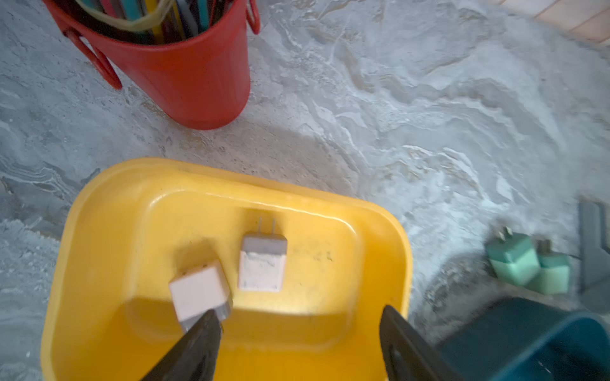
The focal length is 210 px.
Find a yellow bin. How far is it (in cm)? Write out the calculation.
Pixel: (109, 211)
Edge pixels: (55, 269), (411, 269)
Apparent span = 411 − 55 = 356 px
Actual span ≈ 24.4 cm
Depth = focal length × actual span / apparent span = 210 × 24.4 / 356 = 14.4 cm
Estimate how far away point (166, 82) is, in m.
0.12
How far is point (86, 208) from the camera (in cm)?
13.4
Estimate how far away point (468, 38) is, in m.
0.26
